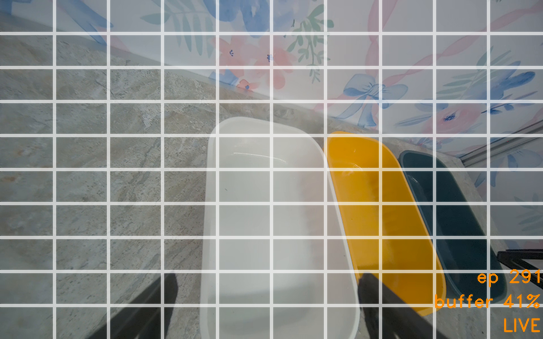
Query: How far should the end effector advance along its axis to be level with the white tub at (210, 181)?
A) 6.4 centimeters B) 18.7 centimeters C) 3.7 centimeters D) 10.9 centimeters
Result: D
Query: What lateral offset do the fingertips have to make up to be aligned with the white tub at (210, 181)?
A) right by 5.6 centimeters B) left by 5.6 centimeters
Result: B
